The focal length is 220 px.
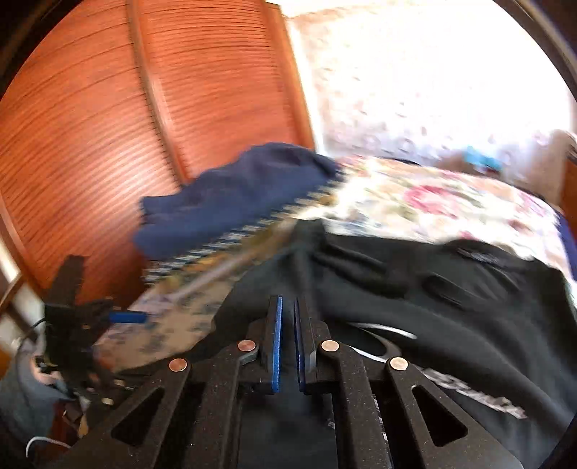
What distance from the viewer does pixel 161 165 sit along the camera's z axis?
688mm

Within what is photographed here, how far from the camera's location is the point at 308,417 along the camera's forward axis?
0.14m

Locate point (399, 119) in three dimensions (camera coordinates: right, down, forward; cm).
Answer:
(89.3, -101.2, 142.5)

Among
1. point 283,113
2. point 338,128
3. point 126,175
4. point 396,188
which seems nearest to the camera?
point 126,175

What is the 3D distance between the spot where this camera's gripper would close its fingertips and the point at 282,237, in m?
0.20

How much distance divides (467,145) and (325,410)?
1887 millimetres

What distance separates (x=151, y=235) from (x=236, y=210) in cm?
11.8

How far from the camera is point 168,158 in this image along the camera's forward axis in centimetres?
70.1

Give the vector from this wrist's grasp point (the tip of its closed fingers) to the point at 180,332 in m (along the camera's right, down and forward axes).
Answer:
(-0.124, 0.062, 0.095)

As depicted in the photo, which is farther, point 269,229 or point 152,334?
point 269,229

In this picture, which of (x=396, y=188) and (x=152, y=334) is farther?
(x=396, y=188)

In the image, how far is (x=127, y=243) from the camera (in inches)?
25.73

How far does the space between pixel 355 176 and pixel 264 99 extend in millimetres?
589

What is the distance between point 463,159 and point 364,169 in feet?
3.12

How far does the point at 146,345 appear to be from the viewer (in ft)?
0.69

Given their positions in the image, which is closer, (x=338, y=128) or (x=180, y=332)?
(x=180, y=332)

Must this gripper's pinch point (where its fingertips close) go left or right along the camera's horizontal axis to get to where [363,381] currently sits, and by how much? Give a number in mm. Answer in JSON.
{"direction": "right", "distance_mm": 23}

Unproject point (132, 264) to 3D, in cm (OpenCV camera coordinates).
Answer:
(-57.0, 6.9, 68.5)

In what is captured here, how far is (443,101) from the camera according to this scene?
3.590 feet

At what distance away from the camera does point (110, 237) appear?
1.950ft

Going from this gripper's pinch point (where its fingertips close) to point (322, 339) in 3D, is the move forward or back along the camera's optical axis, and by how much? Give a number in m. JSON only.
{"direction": "back", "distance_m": 0.043}

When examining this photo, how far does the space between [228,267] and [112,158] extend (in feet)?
2.08

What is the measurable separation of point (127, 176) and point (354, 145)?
6.010ft

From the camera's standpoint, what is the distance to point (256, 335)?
9.0cm

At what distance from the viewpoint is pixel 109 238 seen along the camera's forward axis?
0.59 m

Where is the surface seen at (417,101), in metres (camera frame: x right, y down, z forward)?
(0.985, -1.098, 1.234)

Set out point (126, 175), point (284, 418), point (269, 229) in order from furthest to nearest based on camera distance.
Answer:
point (126, 175) → point (269, 229) → point (284, 418)
